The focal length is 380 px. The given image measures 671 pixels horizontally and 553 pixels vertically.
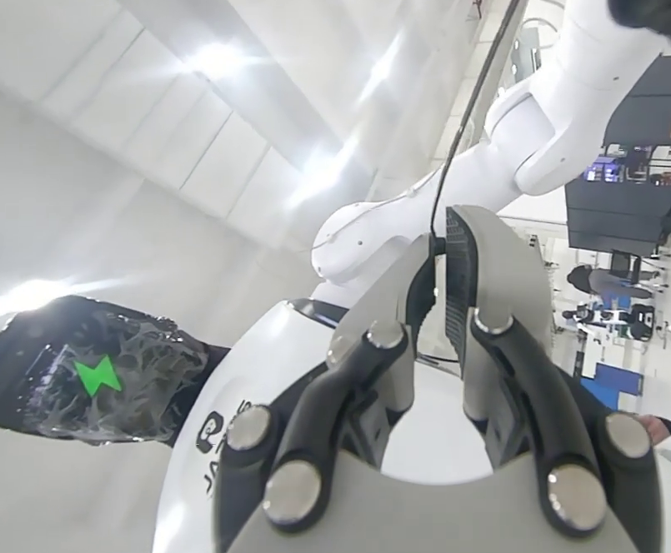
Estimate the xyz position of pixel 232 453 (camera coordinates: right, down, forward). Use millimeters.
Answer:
(-16, 31, 79)

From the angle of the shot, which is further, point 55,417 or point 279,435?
point 55,417

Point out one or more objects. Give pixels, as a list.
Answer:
- thin black zip tie (485, 68)

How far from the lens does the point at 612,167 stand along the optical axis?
3623 mm

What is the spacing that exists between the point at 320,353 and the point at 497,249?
0.325 m

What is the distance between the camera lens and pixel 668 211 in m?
3.397

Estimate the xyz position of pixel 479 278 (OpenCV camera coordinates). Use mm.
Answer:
(38, 1, 93)

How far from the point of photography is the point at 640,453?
0.187 ft

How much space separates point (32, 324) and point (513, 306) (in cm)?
59.3

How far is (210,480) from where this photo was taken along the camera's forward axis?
0.380 meters

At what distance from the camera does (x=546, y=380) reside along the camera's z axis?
0.067 metres

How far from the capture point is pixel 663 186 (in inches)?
129.95

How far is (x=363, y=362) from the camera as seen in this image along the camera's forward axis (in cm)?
8.6

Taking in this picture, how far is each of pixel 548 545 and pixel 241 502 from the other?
0.162ft

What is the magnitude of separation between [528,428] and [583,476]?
1.1 centimetres

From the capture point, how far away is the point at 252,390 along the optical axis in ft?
1.337

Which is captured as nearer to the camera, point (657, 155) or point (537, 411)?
point (537, 411)
